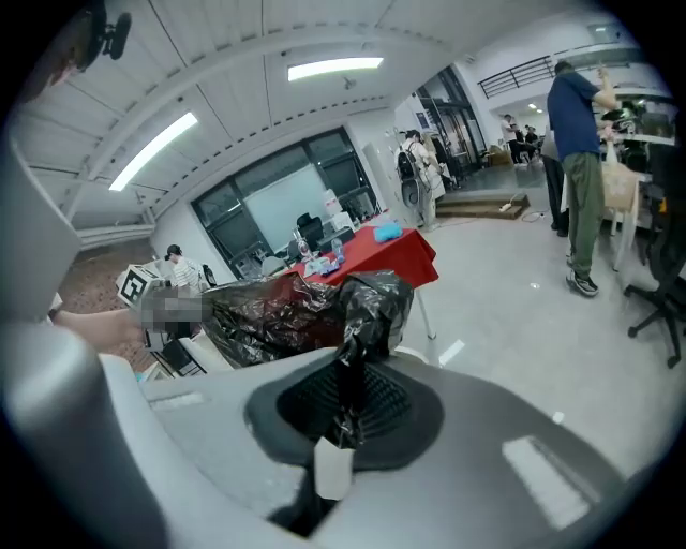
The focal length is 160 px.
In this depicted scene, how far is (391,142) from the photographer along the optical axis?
261.4 cm

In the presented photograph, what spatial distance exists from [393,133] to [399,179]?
3.312 feet

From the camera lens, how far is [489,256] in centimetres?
135.8

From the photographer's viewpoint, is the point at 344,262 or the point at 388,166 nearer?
the point at 344,262

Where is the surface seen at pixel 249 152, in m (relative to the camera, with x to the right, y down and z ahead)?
(-1.733, -2.125, 2.272)

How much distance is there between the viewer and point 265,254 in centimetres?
323.0

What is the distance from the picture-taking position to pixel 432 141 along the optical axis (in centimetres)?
294.0

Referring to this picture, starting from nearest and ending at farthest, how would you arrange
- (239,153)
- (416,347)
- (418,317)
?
(416,347) → (418,317) → (239,153)

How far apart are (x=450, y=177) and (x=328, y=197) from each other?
10.646ft

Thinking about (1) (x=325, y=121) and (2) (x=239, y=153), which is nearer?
(2) (x=239, y=153)

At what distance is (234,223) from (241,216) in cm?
22.1

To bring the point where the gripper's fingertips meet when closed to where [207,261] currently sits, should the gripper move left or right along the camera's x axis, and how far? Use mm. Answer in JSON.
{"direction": "left", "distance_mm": 2659}

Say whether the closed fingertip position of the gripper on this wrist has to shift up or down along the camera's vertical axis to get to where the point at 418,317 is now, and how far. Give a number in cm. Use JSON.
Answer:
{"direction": "down", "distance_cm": 33.4}

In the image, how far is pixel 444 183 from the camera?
335.3cm

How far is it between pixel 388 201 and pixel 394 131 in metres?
1.495

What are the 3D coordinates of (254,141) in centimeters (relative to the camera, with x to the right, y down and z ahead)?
(-164.1, -234.4, 222.2)

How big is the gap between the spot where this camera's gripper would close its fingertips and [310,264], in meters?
0.797

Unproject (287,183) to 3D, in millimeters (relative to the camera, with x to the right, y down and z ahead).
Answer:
(-1192, -1797, 3003)

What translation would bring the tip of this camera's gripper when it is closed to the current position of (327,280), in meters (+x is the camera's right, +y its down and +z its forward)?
(-0.068, -0.013, 0.557)

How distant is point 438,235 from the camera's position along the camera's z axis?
2311 millimetres

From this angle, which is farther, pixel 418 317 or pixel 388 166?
pixel 388 166

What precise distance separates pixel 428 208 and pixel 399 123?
242.3cm

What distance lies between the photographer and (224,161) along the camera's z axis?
2.160 meters

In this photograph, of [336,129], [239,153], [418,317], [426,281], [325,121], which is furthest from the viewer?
[336,129]

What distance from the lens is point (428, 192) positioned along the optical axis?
2.516 metres

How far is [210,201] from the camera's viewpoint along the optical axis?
8.495 feet

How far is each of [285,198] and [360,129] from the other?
7.260 ft
